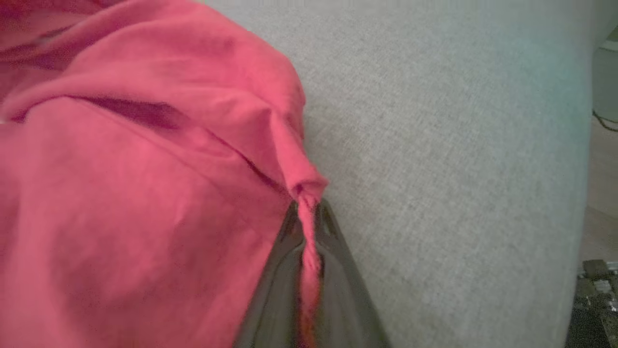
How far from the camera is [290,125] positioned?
89mm

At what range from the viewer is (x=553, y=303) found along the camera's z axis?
0.095 meters

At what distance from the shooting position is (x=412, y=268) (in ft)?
0.311

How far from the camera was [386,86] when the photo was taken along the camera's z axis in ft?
0.461

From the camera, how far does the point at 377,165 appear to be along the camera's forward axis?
0.378 ft

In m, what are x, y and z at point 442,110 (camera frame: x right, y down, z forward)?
(0.077, -0.042, 0.134)

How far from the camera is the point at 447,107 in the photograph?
135mm

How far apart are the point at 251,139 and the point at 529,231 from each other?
0.132 meters

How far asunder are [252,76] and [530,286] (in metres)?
0.147

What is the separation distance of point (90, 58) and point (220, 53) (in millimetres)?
60

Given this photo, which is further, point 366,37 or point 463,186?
point 366,37

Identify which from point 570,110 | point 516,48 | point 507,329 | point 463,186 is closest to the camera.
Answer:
point 507,329

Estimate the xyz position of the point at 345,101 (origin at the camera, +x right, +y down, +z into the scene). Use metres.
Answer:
(0.021, -0.048, 0.134)

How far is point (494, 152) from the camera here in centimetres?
12.3

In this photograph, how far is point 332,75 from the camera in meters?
0.145

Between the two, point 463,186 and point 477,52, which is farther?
point 477,52

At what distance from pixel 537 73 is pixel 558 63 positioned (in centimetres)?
2.9

